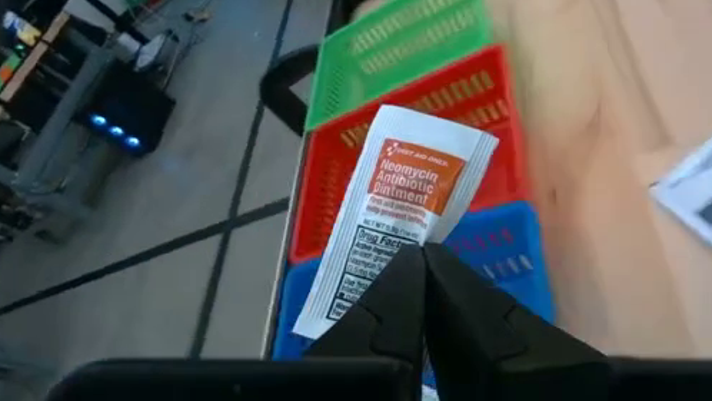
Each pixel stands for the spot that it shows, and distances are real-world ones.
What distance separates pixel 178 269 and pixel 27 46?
2.05 meters

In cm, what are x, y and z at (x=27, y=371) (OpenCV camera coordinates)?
(-178.8, 93.2, 263.7)

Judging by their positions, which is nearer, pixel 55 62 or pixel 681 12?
pixel 681 12

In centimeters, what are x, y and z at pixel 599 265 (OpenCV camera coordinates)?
(12.3, 3.3, 22.7)

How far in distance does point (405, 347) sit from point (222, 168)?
2.51 m

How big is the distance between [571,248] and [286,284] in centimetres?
16.3

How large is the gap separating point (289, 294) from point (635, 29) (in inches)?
10.68

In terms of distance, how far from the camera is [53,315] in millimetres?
2900

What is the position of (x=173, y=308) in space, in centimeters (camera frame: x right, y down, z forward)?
(-79.8, 47.3, 209.0)

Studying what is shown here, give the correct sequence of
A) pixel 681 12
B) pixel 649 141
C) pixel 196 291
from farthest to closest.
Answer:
pixel 196 291, pixel 681 12, pixel 649 141

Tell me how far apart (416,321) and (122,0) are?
5209 millimetres

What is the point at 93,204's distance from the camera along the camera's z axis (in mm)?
3449

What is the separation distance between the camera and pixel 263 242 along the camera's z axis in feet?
6.25

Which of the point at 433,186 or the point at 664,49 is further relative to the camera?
the point at 664,49

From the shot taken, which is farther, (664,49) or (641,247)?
(664,49)

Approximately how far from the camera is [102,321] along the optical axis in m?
2.46

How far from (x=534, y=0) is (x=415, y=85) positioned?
14.0 centimetres

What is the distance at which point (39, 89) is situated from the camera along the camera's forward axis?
309.5cm

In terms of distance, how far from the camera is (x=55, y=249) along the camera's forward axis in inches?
136.04

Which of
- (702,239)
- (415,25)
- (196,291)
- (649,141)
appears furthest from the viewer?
(196,291)

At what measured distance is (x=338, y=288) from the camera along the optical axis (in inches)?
4.40

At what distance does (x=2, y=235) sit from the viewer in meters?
4.25

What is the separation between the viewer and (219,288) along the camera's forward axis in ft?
6.38
